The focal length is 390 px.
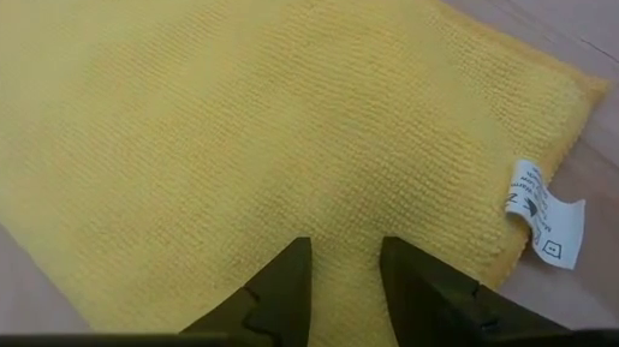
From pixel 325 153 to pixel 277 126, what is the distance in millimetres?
19

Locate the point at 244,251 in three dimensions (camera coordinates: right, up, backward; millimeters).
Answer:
(-19, -23, -112)

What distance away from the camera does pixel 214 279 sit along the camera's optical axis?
0.111m

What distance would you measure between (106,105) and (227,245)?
73mm

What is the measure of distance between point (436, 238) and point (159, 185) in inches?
3.35

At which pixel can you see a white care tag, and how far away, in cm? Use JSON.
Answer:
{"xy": [547, 220], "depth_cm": 10.6}

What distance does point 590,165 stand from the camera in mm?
113

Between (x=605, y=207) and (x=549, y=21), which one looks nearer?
(x=605, y=207)

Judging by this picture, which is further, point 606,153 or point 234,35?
point 234,35

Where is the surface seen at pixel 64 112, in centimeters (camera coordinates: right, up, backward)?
(-9.0, 2.2, -14.3)

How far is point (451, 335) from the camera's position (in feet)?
0.215

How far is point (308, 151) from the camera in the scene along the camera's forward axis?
0.390ft

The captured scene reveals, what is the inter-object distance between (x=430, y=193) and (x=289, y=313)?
0.059 meters

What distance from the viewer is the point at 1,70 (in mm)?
156

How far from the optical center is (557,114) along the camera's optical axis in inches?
4.50

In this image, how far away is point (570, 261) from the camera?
4.07 inches

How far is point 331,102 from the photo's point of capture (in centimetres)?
12.3
